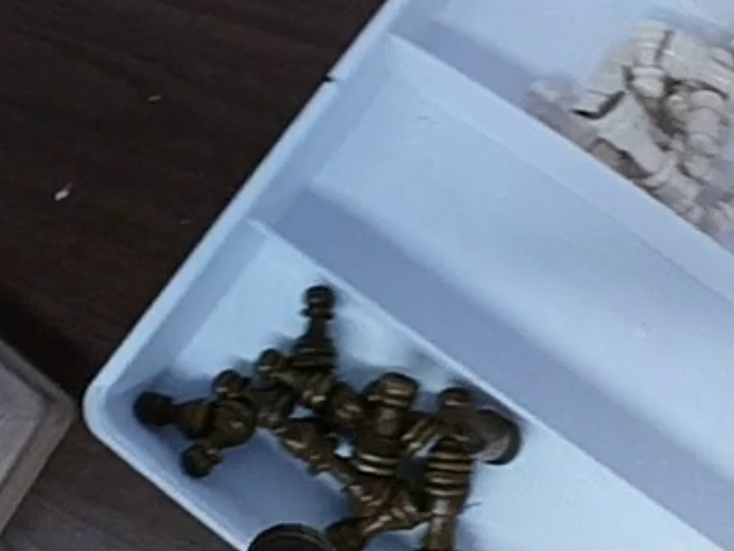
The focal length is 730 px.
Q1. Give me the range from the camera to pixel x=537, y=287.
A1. approx. 25.2 centimeters

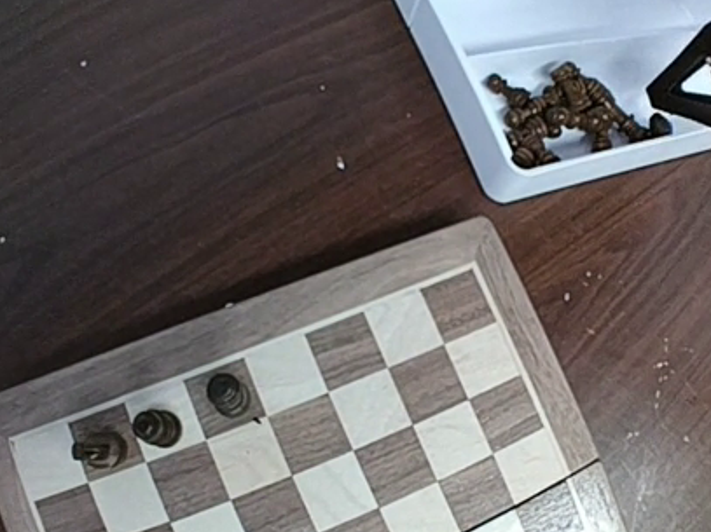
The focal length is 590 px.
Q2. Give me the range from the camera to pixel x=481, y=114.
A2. approx. 31.4 centimeters

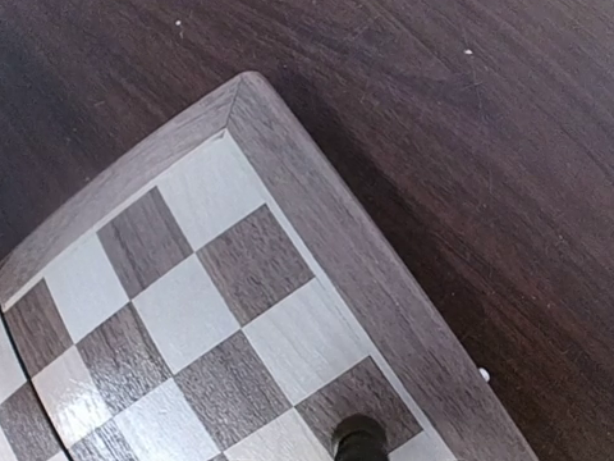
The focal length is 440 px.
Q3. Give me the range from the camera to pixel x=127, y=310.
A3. approx. 14.4 centimeters

